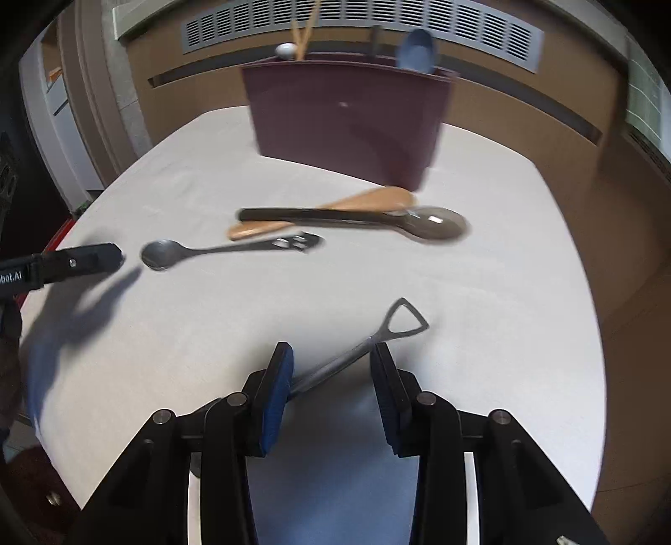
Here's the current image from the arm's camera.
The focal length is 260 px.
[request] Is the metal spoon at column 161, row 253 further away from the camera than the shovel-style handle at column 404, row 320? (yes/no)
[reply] Yes
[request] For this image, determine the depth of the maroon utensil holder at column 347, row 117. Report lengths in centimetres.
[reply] Roughly 17.0cm
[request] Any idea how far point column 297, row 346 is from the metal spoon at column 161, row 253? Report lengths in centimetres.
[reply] Roughly 13.0cm
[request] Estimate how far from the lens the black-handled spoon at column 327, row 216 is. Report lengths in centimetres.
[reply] Roughly 17.6cm
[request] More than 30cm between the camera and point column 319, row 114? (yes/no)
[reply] No
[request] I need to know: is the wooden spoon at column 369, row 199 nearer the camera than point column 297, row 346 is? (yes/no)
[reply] No
